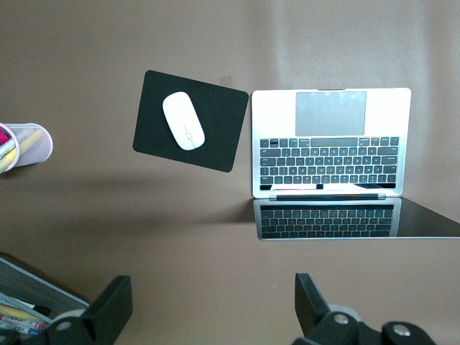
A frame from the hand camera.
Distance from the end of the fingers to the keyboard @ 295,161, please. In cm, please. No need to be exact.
about 42 centimetres
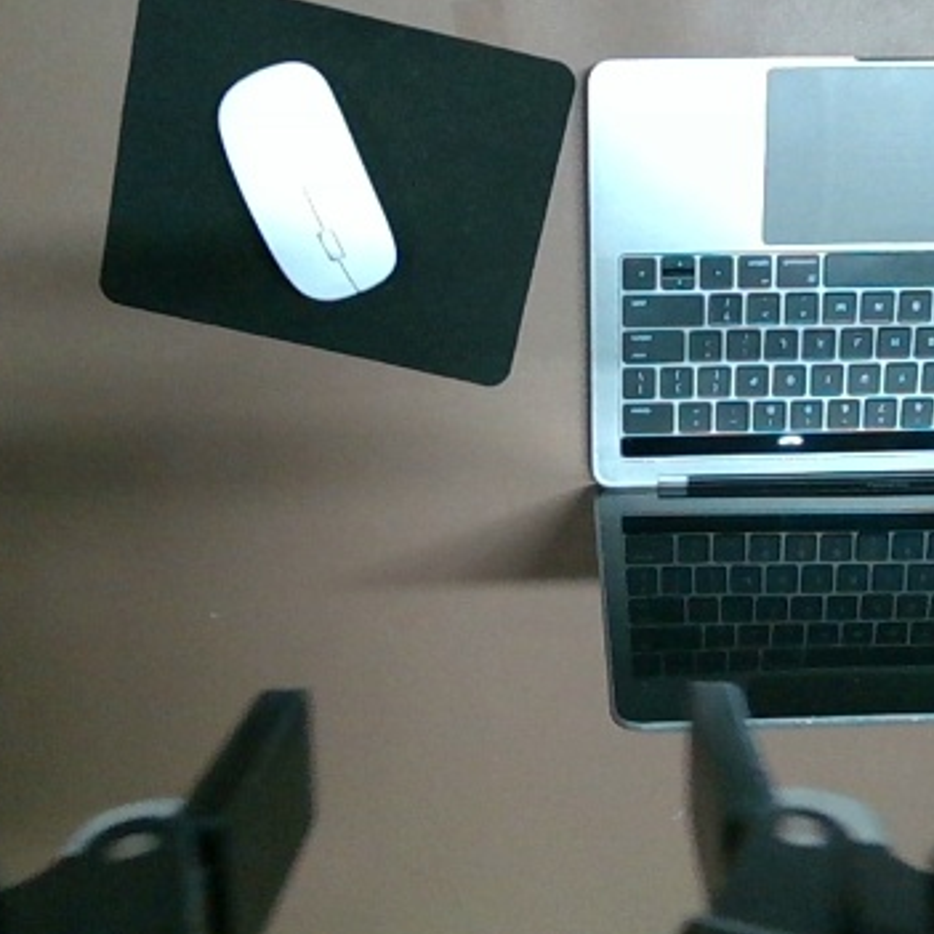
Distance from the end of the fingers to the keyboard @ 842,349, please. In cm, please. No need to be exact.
about 38 centimetres
